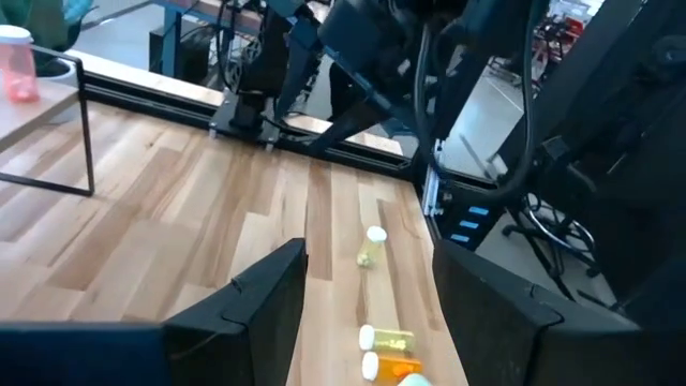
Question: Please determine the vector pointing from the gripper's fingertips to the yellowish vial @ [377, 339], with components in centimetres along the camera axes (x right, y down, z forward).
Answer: 2.9, 15.3, 30.5

